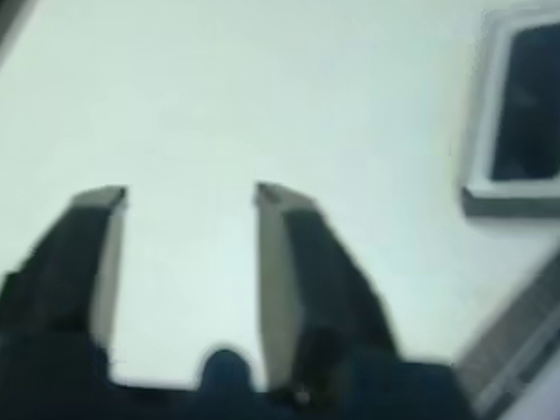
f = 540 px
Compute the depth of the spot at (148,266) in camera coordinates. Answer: 14.3 inches.
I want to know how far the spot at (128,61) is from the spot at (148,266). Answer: Roughly 9.7 inches in a straight line.
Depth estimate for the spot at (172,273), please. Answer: The spot at (172,273) sits about 13.8 inches away.
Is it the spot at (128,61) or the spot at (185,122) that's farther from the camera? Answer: Farther: the spot at (128,61)
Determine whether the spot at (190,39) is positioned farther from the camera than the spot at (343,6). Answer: yep
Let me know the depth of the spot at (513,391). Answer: The camera is 8.0 inches from the spot at (513,391).
